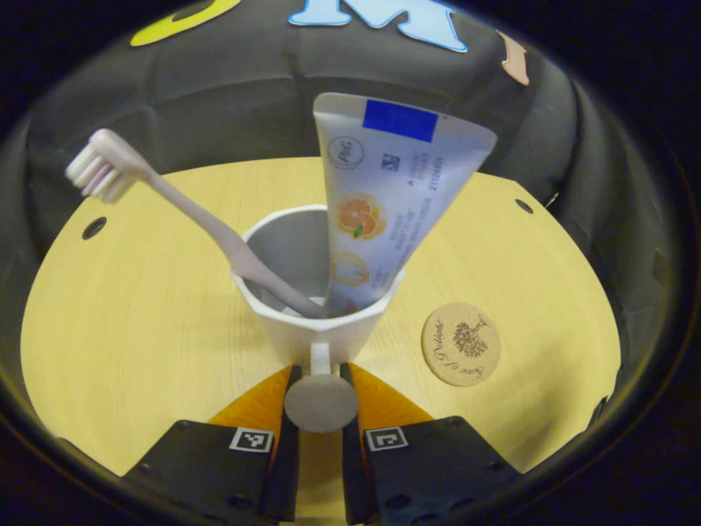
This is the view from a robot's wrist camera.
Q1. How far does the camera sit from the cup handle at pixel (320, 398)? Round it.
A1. around 8 cm

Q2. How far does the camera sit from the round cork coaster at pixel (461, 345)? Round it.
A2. around 20 cm

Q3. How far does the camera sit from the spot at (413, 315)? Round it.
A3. around 22 cm

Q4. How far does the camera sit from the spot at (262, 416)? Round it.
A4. around 7 cm

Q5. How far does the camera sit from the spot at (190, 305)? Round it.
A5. around 18 cm

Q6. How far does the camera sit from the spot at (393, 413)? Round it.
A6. around 8 cm

